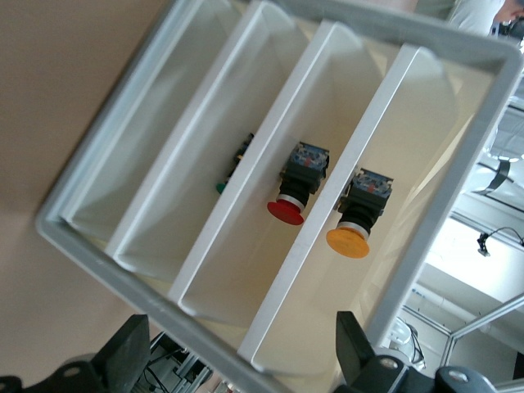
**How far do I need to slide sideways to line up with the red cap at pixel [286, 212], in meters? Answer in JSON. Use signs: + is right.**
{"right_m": 0.030}

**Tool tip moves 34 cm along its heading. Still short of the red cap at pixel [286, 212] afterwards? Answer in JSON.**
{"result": false}

